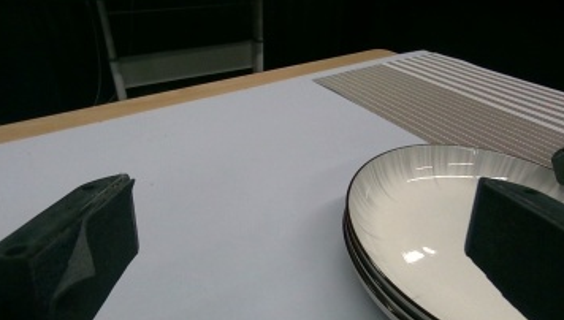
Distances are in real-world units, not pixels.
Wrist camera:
The vector from the spot at pixel (x=472, y=316) to the spot at pixel (x=395, y=271) has a length of 48 mm.
The camera sees the spot at pixel (x=94, y=110) at a depth of 444 mm.
The distance between the lens and the spot at pixel (x=422, y=78) is 550 mm.
The spot at pixel (x=472, y=316) is at a depth of 202 mm.
Between the spot at pixel (x=105, y=309) and the spot at pixel (x=7, y=81), the more distant from the lens is the spot at pixel (x=7, y=81).
